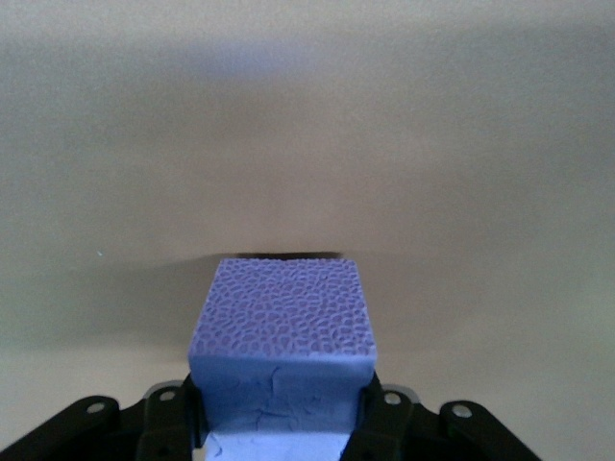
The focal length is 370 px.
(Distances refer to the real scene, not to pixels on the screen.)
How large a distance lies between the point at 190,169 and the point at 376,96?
0.251 feet

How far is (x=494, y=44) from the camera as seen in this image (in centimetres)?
12.8

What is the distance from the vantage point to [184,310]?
0.187m

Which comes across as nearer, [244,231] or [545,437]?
[244,231]

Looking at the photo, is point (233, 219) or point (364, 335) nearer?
point (364, 335)

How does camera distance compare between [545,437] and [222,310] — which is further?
[545,437]

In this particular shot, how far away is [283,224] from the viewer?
0.163 m

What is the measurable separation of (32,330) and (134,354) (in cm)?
5.1

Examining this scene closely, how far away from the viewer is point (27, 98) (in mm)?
130

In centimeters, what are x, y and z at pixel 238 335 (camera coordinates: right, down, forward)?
(-2.3, 3.3, 12.1)

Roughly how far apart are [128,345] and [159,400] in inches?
4.01

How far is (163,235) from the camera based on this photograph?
0.163 m

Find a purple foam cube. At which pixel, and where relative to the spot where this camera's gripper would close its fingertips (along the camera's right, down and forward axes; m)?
(281, 336), offset (0.001, -0.029, -0.043)

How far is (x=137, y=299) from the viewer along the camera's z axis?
182mm

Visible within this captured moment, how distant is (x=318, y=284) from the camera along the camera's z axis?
0.488 ft

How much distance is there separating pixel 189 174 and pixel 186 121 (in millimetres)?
21

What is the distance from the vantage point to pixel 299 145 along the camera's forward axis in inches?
5.68

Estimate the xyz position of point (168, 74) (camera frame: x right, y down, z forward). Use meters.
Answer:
(-0.049, -0.056, 0.128)
